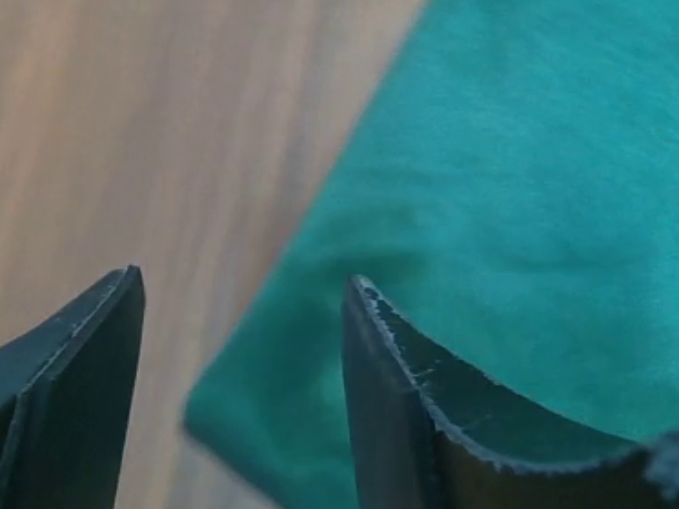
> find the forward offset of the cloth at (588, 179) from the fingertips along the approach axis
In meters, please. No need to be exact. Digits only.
0.04
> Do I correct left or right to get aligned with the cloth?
right
